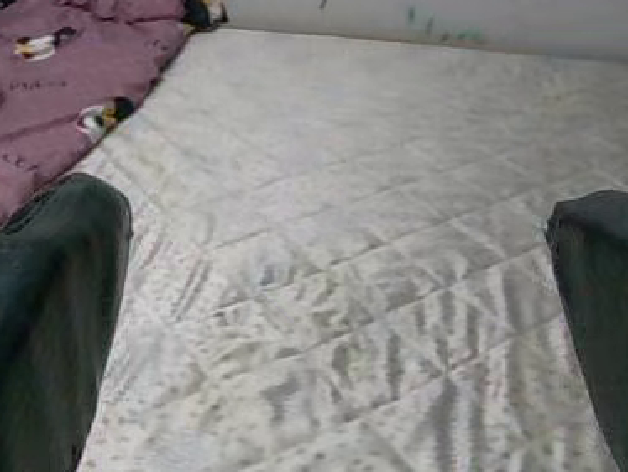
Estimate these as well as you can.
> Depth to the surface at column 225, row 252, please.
798 millimetres
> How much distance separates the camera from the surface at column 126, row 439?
584 millimetres
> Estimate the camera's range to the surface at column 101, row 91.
1087 millimetres
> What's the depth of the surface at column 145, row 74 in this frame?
1166 millimetres
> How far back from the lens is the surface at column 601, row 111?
1162 millimetres
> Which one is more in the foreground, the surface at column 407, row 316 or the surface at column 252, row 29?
the surface at column 407, row 316
